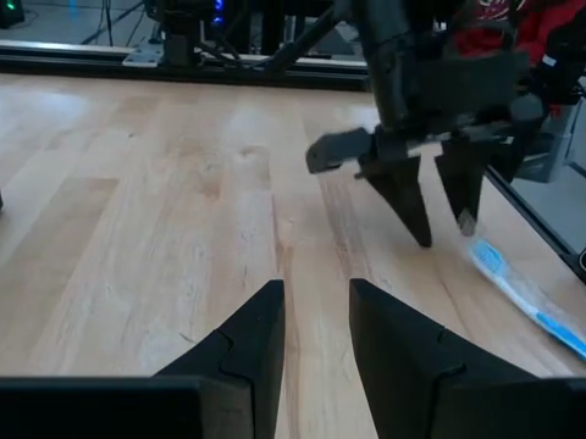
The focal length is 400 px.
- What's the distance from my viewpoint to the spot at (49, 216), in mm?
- ~310 millimeters
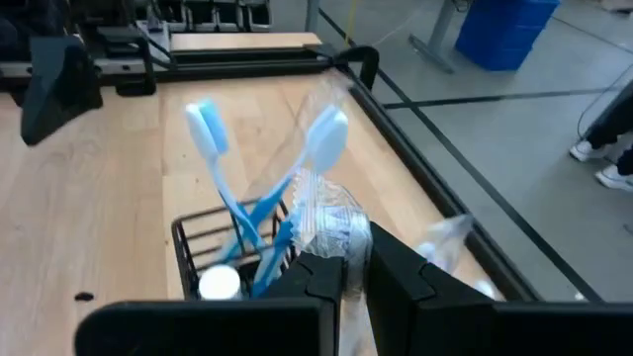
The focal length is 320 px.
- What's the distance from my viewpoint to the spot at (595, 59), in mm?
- ~3293 millimeters
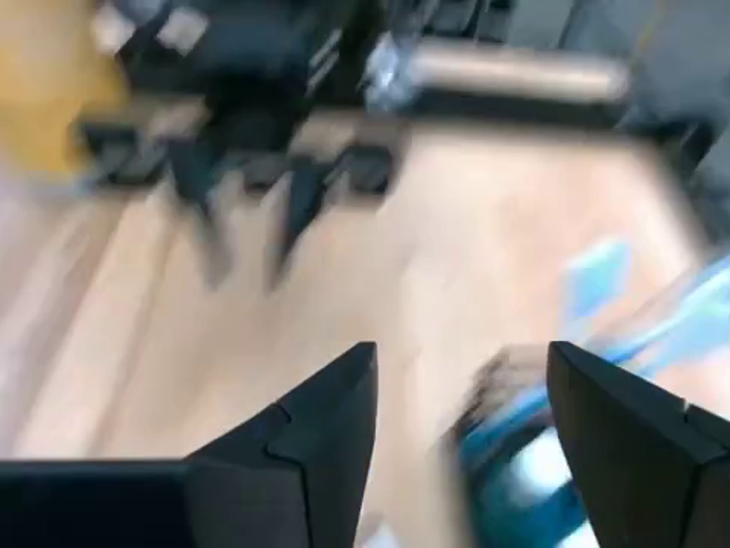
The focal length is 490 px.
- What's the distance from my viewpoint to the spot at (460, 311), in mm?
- ~386 millimeters
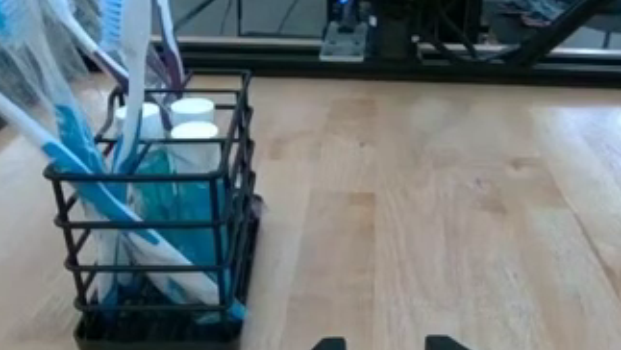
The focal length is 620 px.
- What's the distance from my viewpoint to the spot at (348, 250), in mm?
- ~399 millimeters
